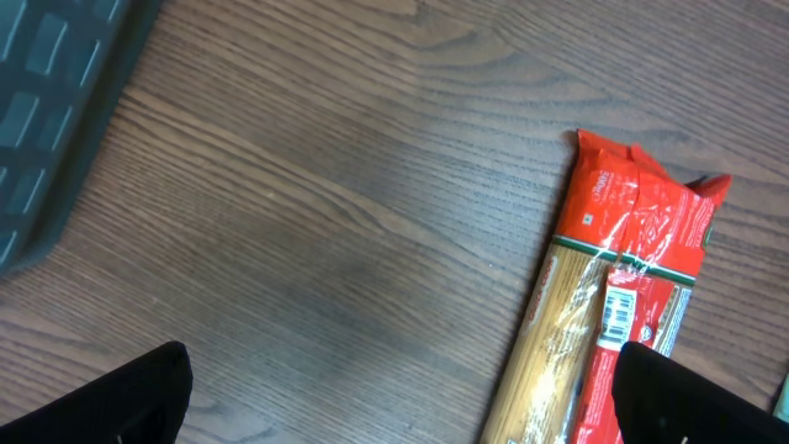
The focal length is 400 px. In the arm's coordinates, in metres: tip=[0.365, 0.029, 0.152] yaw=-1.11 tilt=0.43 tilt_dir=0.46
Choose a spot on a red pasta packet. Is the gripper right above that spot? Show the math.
Red pasta packet: at (656, 211)
Spot straight below the gripper: (395, 271)
Offset right in the image: about 0.141 m
Offset up in the image: about 0.038 m
Image right, in the arm's axes = (cos(yaw), sin(yaw)) = (cos(-1.11), sin(-1.11)) = (0.445, -0.896)
Image up, in the arm's axes = (-sin(yaw), cos(yaw)) = (0.896, 0.445)
Move = offset right * image right + offset up * image up = 0.141 * (0.445, -0.896) + 0.038 * (0.896, 0.445) = (0.097, -0.109) m
Target = tip + move = (0.365, 0.029) + (0.097, -0.109) = (0.462, -0.080) m
Distance to move = sqrt(0.097^2 + (-0.109)^2) = 0.146 m
Lined up (within 0.02 m)? 0.146 >= 0.02, so no
